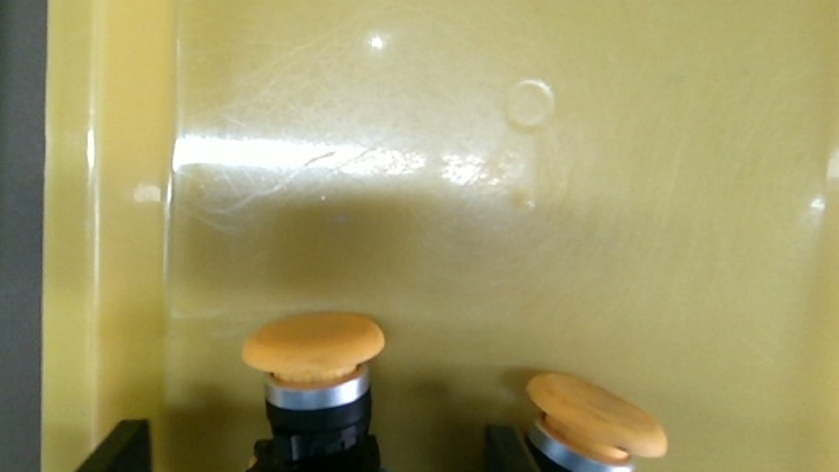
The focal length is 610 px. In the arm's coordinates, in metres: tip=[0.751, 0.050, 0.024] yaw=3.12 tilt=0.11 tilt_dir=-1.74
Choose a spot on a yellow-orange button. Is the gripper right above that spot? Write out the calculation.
Yellow-orange button: pixel (315, 433)
Going straight down, the gripper lands at: (323, 443)
Error right in the picture ≈ -0.002 m
Error up in the picture ≈ 0.004 m
Picture right, in the arm's axes = (cos(yaw), sin(yaw)) = (cos(3.12), sin(3.12)) = (-1.000, 0.022)
Picture up, in the arm's axes = (-sin(yaw), cos(yaw)) = (-0.022, -1.000)
Move = error right · picture right + error up · picture up = -0.002 · (-1.000, 0.022) + 0.004 · (-0.022, -1.000) = (0.002, -0.004) m
Goal = tip + move = (0.751, 0.050) + (0.002, -0.004) = (0.753, 0.046) m
Length of the move = √(0.002² + (-0.004)²) = 0.004 m
Lined up (within 0.02 m)? 0.004 < 0.02, so yes
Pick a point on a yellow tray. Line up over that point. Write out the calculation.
Yellow tray: pixel (485, 80)
Going straight down, the gripper lands at: (323, 443)
Error right in the picture ≈ 0.050 m
Error up in the picture ≈ 0.102 m
Picture right, in the arm's axes = (cos(yaw), sin(yaw)) = (cos(3.12), sin(3.12)) = (-1.000, 0.022)
Picture up, in the arm's axes = (-sin(yaw), cos(yaw)) = (-0.022, -1.000)
Move = error right · picture right + error up · picture up = 0.050 · (-1.000, 0.022) + 0.102 · (-0.022, -1.000) = (-0.052, -0.101) m
Goal = tip + move = (0.751, 0.050) + (-0.052, -0.101) = (0.699, -0.051) m
Length of the move = √((-0.052)² + (-0.101)²) = 0.114 m
Lined up before the move (within 0.02 m)? 0.114 ≥ 0.02, so no
